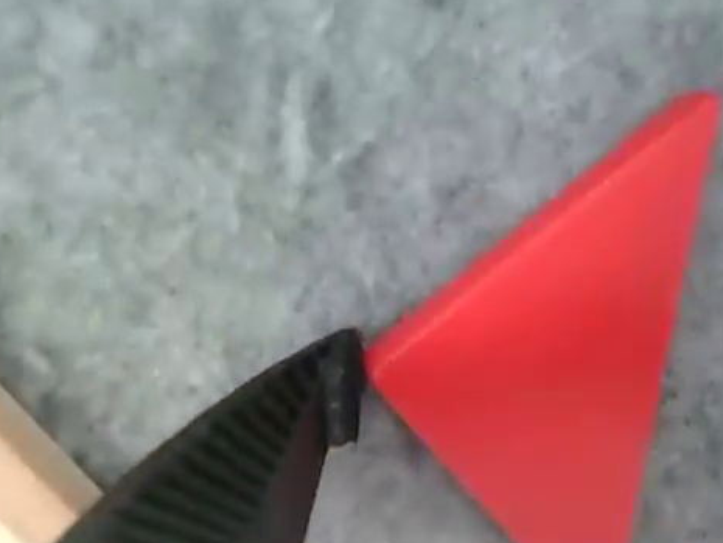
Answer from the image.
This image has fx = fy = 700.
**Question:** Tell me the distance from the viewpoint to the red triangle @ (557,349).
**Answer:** Around 0.112 m

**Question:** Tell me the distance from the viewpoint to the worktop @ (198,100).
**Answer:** Around 0.104 m

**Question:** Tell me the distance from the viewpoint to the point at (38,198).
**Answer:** Around 0.106 m

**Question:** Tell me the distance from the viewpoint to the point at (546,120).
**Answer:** Around 0.109 m

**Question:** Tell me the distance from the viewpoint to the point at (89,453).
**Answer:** Around 0.120 m

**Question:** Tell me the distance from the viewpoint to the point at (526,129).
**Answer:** Around 0.110 m

